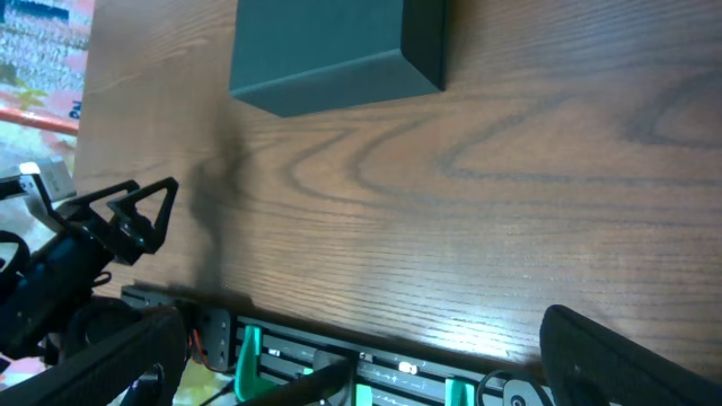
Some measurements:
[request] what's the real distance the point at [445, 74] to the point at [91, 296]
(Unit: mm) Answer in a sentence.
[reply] In the real scene, the point at [445, 74] and the point at [91, 296] are separated by 412mm, point to point.
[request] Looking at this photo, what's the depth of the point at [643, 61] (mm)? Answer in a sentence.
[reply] Seen from the camera, the point at [643, 61] lies at a depth of 244mm.
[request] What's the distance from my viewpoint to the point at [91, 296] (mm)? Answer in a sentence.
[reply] Along the camera's viewing axis, the point at [91, 296] is 373mm out.
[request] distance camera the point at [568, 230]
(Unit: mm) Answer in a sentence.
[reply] The estimated depth of the point at [568, 230] from the camera is 259mm.
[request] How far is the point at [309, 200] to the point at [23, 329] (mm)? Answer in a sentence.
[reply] The distance from the point at [309, 200] to the point at [23, 329] is 280mm.
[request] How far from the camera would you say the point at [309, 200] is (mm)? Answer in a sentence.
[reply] From where the picture was taken, the point at [309, 200] is about 403mm away.
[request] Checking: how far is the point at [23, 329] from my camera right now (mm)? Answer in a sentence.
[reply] The distance between the lens and the point at [23, 329] is 320mm.
